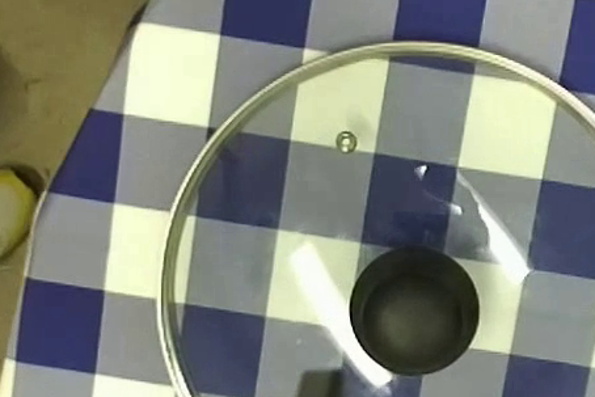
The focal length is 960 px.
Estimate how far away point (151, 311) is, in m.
0.471
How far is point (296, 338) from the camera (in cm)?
47.1
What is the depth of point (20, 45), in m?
1.158
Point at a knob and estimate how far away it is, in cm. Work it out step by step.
Pixel: (413, 309)
Edges: (368, 264), (461, 356)
Apparent span = √((461 - 368)² + (356 - 264)²) = 131 px
True span ≈ 5.9 cm
Distance = focal length × true span / apparent span = 960 × 5.9 / 131 = 43.2 cm
